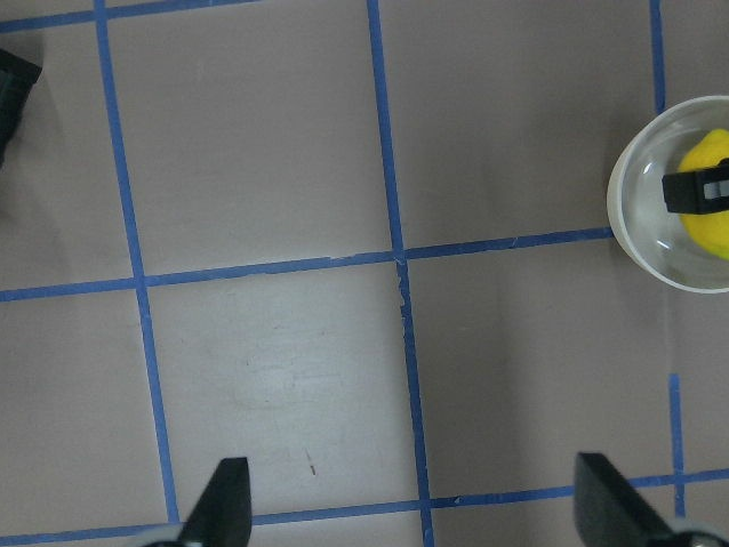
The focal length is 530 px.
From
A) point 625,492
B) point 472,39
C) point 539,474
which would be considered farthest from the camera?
point 539,474

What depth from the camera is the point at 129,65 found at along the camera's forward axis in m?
0.47

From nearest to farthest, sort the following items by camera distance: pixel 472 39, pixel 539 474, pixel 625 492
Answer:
pixel 625 492 < pixel 472 39 < pixel 539 474

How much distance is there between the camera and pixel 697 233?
430 millimetres

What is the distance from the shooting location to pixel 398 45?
1.537 ft

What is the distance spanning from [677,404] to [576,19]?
36.4 centimetres

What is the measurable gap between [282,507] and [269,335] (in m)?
0.17

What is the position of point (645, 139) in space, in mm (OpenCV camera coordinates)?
(229, -109, 432)

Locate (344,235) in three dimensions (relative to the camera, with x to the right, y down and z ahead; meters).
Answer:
(-0.018, -0.034, 0.484)

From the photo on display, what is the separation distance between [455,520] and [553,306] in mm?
225

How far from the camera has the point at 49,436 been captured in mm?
506

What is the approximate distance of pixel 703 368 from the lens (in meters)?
0.49

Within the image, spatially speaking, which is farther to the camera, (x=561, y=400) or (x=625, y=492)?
(x=561, y=400)

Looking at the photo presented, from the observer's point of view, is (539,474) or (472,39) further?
(539,474)

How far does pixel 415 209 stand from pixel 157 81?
257 mm

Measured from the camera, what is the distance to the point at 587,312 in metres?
0.49

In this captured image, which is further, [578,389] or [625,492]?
[578,389]

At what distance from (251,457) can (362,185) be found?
0.28 metres

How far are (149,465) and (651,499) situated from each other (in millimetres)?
482

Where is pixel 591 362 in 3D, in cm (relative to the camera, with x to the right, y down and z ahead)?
(21.1, 8.3, 49.2)

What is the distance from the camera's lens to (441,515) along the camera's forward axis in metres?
0.51

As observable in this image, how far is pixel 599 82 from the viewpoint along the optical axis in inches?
18.46

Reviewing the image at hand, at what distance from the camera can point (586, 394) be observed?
0.49 metres
